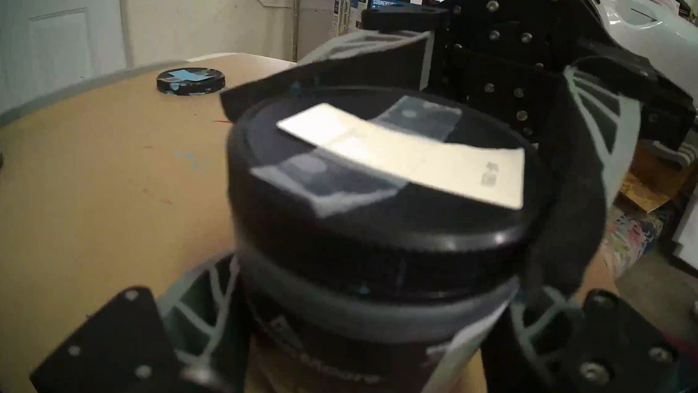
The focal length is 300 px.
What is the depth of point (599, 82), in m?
0.087
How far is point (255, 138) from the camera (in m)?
0.062
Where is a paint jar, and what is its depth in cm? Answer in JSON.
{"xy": [376, 276], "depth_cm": 4.8}
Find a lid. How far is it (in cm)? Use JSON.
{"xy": [180, 81], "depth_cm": 28.9}
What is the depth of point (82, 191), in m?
0.144
